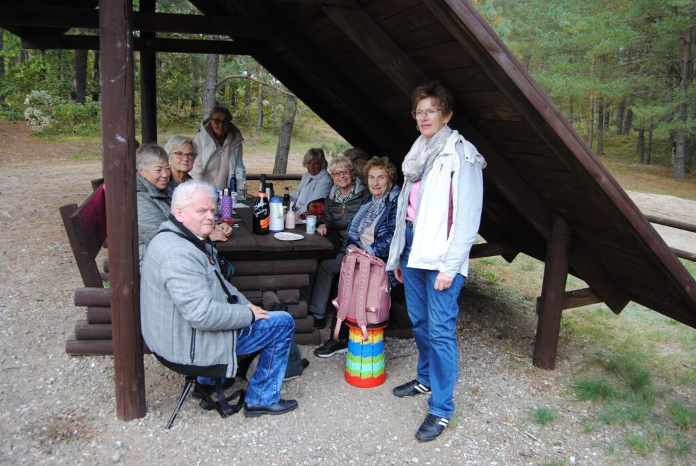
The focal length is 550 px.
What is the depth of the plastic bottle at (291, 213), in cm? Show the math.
Edge pixels: (291, 202), (291, 229)
Real size ~ 23.4 cm
Apparent size = 229 - 202 = 27 px
Distance from the camera = focal length * real size / apparent size = 550 * 23.4 / 27 = 476.7 cm
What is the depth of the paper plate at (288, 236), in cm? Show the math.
Edge pixels: (273, 235), (304, 237)
Real size ~ 24.8 cm
Apparent size = sqrt((304 - 273)**2 + (237 - 235)**2) = 31 px
Distance from the camera = focal length * real size / apparent size = 550 * 24.8 / 31 = 440.0 cm
